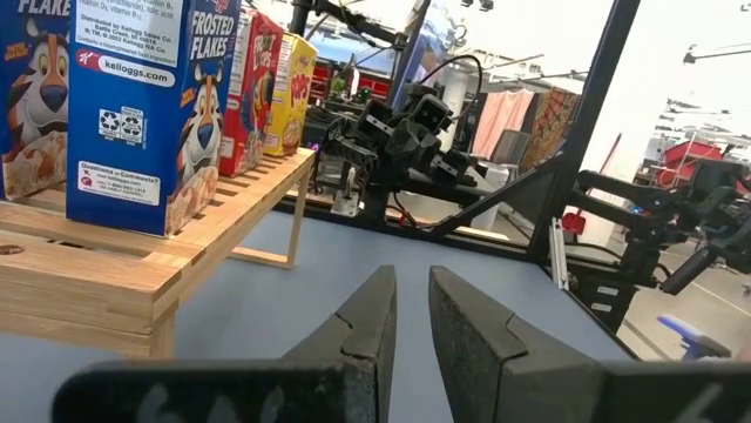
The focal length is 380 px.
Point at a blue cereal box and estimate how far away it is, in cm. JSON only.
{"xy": [153, 46], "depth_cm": 14.1}
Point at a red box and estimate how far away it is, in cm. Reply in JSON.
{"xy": [259, 33], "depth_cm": 27.1}
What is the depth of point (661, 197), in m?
0.766
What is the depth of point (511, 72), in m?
4.506
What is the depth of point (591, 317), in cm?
60.9
